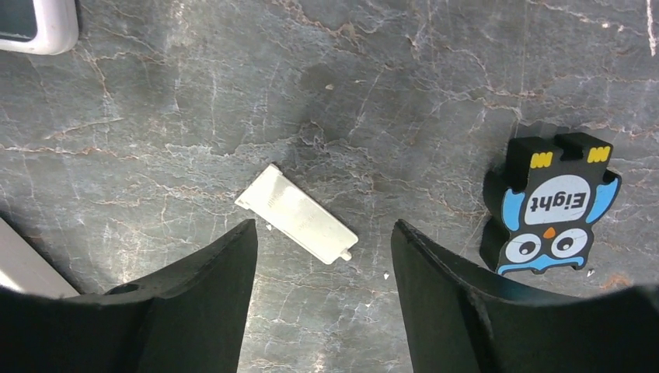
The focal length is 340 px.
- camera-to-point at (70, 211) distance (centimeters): 16.2
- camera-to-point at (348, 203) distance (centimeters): 16.8
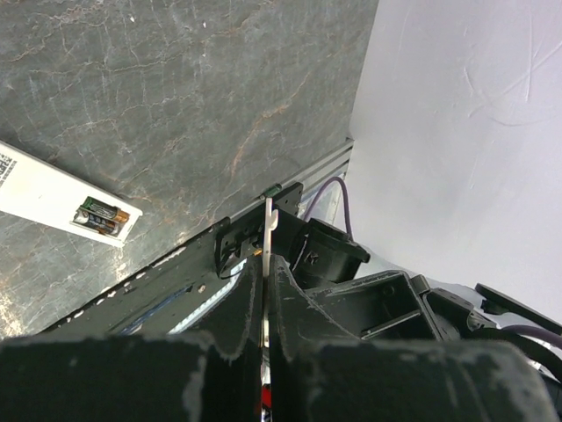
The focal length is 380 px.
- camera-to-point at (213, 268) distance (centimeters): 48.7
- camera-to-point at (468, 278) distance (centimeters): 73.7
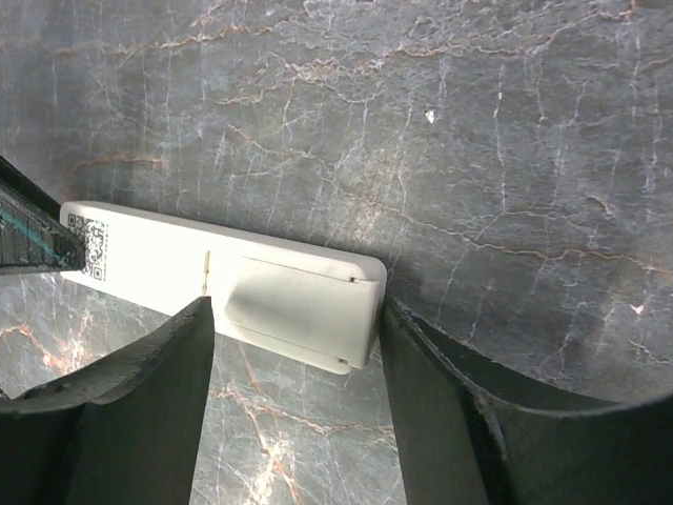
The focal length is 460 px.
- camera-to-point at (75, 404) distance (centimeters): 5.9
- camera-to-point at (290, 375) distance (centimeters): 17.3
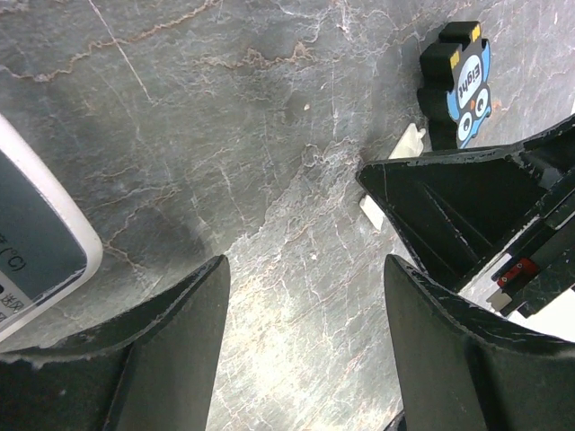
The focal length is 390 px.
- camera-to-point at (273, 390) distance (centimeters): 21.1
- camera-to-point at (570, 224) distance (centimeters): 12.9
